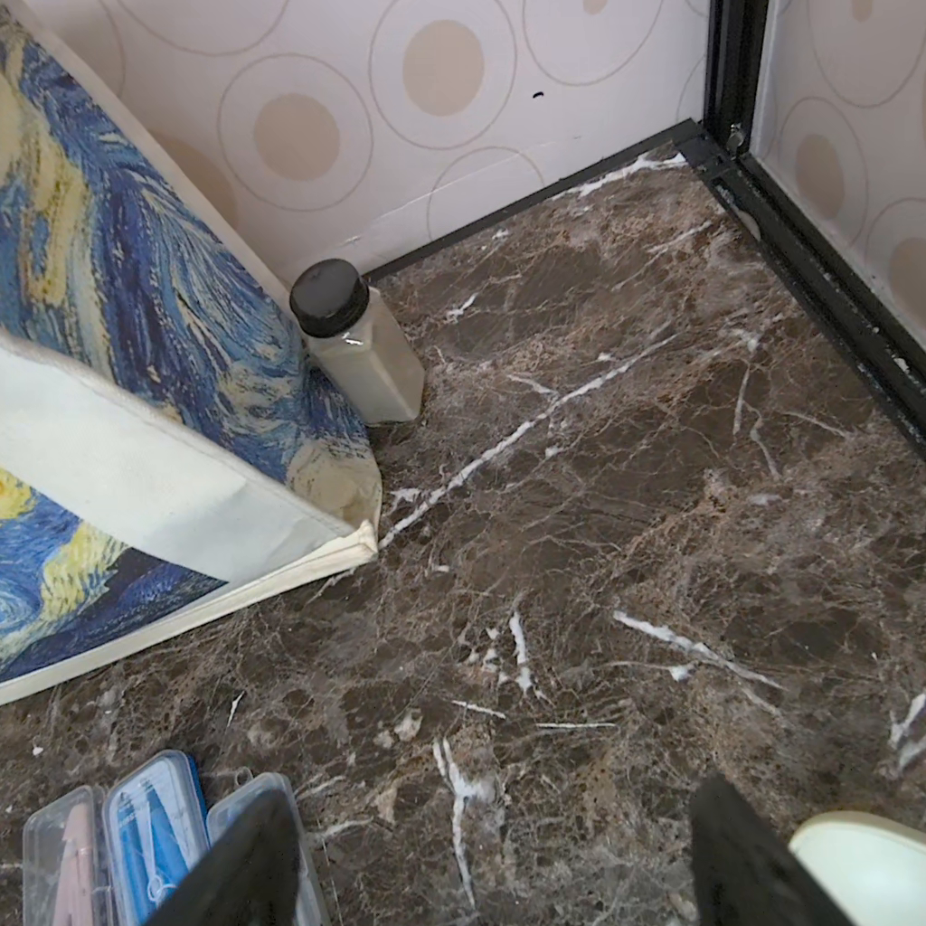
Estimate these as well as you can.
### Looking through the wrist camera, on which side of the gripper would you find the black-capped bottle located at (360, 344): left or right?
Left

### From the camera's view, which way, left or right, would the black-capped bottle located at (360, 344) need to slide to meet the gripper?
Right

